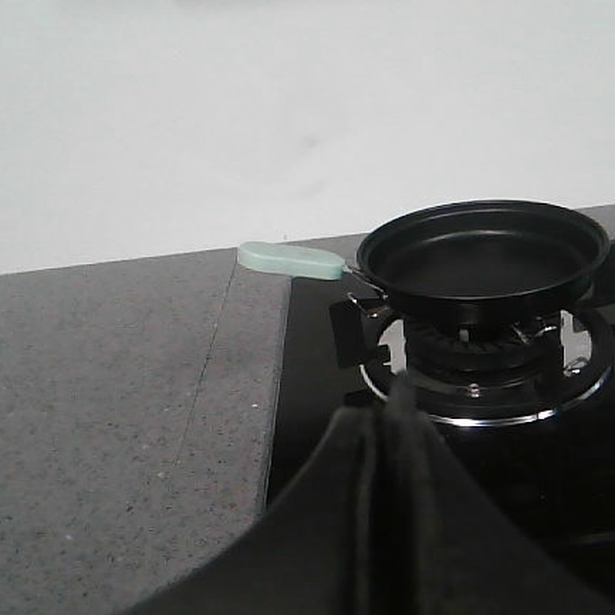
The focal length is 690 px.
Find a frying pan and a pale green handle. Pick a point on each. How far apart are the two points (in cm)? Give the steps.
Frying pan: at (483, 262), depth ~ 50.7 cm
Pale green handle: at (269, 257), depth ~ 41.4 cm
Difference across the image ~ 14.0 cm
Depth difference = 50.7 - 41.4 = 9.3 cm
Straight-line distance = sqrt(difference across the image**2 + depth difference**2) = sqrt(14.0**2 + 9.3**2) = 16.8 cm
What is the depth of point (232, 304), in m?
0.628
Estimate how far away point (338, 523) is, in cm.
7.9
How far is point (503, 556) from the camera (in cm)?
7.4
